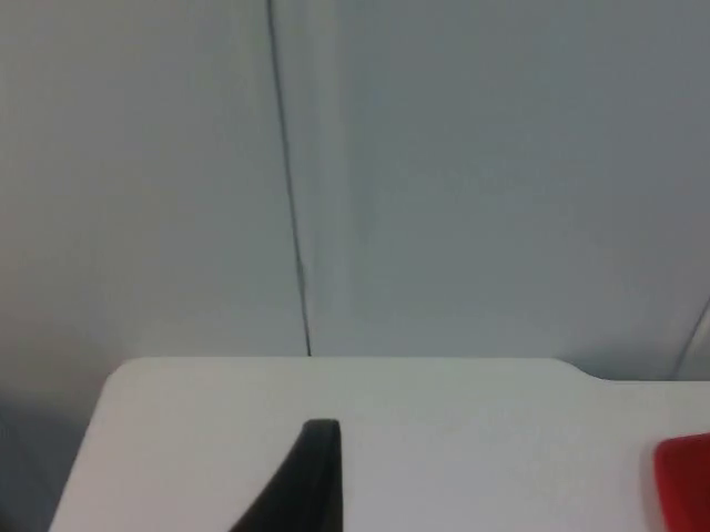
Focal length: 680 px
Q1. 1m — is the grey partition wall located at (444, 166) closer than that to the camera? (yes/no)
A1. yes

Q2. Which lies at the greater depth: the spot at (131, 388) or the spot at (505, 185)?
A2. The spot at (131, 388), by depth.

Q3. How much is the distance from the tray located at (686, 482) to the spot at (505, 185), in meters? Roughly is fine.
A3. Roughly 0.32m in a straight line.

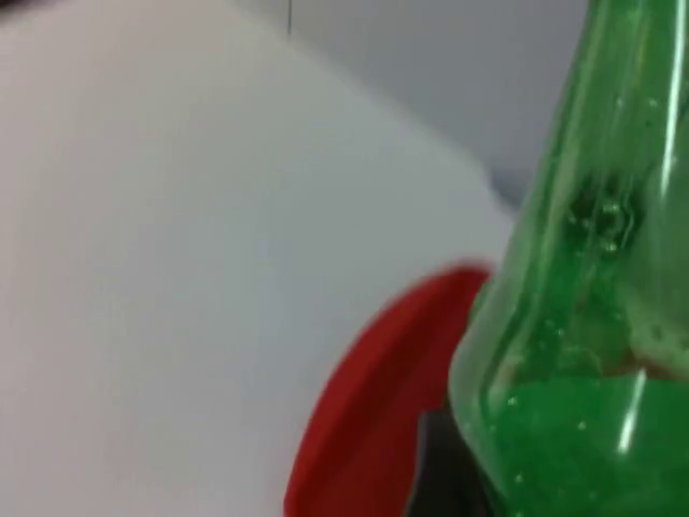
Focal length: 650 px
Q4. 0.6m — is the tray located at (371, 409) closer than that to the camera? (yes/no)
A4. yes

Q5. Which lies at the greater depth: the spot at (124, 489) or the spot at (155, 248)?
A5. The spot at (155, 248), by depth.

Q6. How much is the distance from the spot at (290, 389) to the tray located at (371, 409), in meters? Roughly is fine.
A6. Roughly 0.07m in a straight line.

